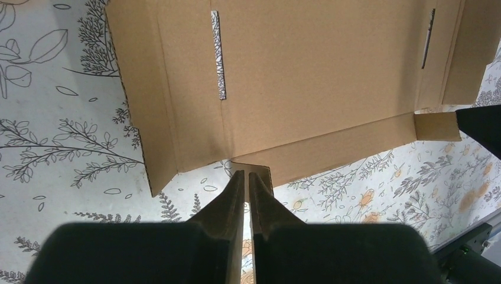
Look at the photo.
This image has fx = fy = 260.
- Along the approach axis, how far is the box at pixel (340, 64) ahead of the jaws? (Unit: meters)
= 0.083
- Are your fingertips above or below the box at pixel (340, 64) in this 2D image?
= below
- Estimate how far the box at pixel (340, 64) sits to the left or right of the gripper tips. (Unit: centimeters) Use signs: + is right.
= +6.7
